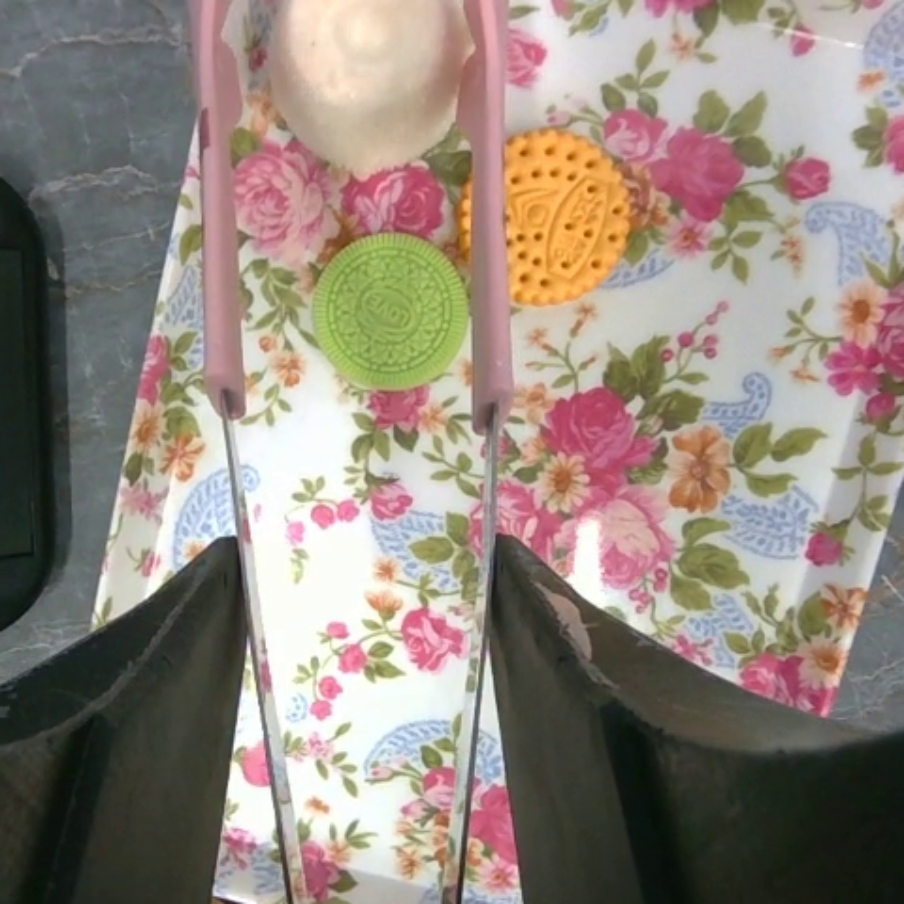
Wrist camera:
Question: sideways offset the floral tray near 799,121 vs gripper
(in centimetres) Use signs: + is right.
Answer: 12

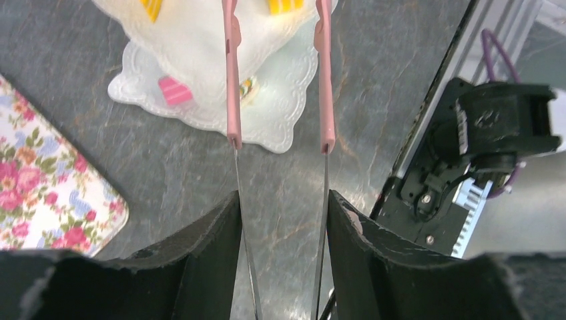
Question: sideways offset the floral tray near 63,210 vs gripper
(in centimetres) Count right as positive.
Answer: -28

